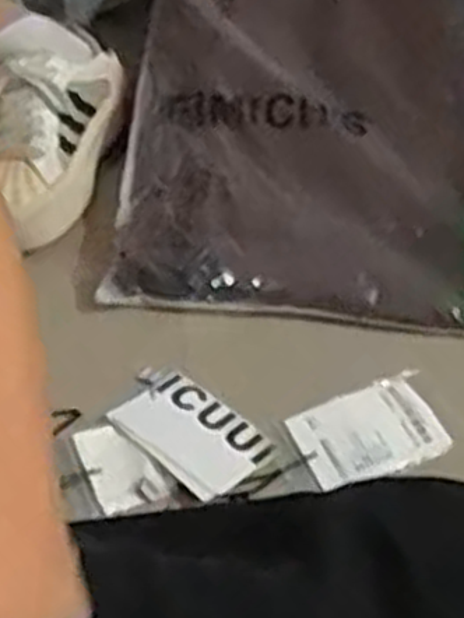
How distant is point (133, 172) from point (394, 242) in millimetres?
230

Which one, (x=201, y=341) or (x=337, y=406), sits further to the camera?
(x=201, y=341)

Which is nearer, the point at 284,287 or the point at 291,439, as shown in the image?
the point at 291,439

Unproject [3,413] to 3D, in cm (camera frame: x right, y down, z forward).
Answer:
(-7.8, 3.6, 35.5)

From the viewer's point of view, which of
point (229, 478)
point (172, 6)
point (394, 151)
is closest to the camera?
point (229, 478)

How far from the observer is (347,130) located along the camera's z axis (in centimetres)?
87.6

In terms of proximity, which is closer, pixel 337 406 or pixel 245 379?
pixel 337 406

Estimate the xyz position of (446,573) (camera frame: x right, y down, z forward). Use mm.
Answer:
(112, 138, 522)

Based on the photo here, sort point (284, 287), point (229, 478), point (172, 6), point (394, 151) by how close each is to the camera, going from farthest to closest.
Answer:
point (172, 6) → point (394, 151) → point (284, 287) → point (229, 478)

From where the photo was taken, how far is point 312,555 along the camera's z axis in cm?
51.2

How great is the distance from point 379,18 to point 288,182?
0.198 m

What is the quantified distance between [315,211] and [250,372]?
16.2 centimetres

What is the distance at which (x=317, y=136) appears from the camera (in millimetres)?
876

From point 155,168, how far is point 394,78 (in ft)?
0.766

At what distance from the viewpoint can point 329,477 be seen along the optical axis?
0.682 meters

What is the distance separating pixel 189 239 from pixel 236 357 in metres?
0.163

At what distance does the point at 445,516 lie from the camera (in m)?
0.586

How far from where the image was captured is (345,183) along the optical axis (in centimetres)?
85.5

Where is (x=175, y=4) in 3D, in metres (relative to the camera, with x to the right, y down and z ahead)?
(-0.052, -0.282, 0.966)

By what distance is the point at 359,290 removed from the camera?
0.783 m

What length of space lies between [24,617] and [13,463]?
2.03 inches

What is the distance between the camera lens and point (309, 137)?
0.875 m

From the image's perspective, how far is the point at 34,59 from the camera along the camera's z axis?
0.862 metres
